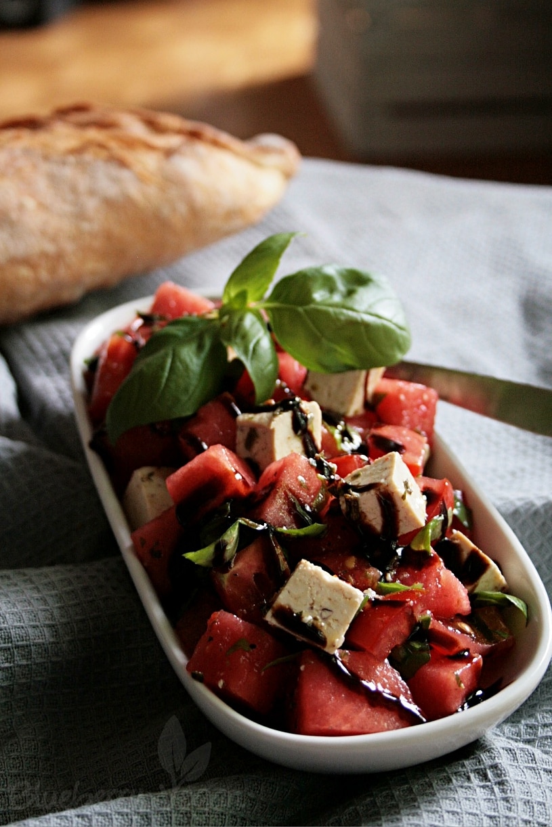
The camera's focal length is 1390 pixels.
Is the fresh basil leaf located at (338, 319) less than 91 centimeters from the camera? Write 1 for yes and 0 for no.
1
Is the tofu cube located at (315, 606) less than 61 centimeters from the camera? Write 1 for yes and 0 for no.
1
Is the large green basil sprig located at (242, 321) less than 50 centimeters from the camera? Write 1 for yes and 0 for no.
1
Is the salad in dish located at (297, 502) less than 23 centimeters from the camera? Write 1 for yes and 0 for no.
0
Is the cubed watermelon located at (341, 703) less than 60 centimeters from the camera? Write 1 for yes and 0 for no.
1
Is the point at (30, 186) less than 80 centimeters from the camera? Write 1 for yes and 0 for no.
1
